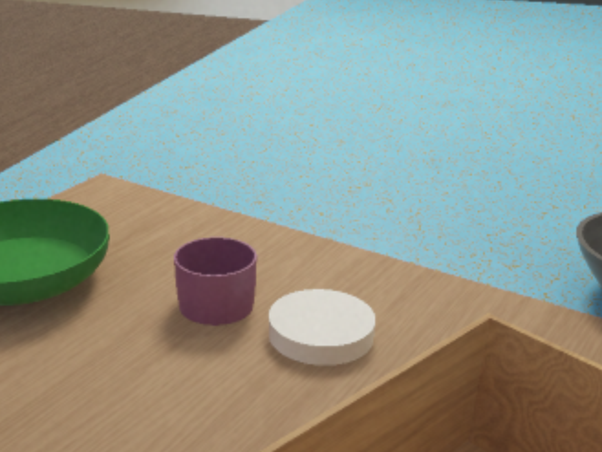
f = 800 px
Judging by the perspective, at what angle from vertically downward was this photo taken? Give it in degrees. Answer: 64°
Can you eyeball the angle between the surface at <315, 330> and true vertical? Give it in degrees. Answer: 90°
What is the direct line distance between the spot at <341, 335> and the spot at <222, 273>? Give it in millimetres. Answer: 90 millimeters
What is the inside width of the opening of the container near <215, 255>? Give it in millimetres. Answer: 41 millimeters
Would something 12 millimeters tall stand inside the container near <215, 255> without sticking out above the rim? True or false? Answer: True
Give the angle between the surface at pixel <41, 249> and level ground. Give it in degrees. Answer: 0°
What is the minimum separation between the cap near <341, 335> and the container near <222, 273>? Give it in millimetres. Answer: 14 millimeters
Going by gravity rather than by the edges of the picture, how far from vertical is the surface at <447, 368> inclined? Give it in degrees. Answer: 0°
